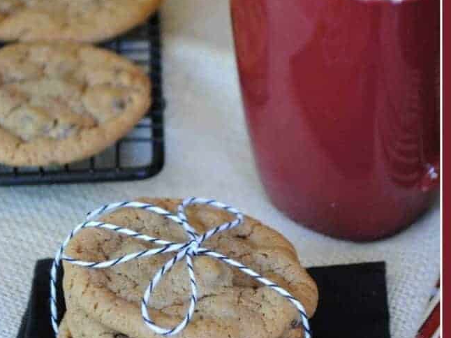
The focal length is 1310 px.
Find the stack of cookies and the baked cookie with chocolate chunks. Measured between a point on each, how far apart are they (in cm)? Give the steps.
Stack of cookies: pixel (215, 336), depth ≈ 36.6 cm
Baked cookie with chocolate chunks: pixel (216, 281), depth ≈ 38.4 cm
Offset in the image plane ≈ 1.4 cm
Depth offset = 38.4 - 36.6 = 1.8 cm
Total distance = √(offset in the image plane² + depth offset²) = √(1.4² + 1.8²) = 2.3 cm
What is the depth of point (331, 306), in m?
0.438
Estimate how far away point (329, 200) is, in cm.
47.3
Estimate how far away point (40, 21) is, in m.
0.552
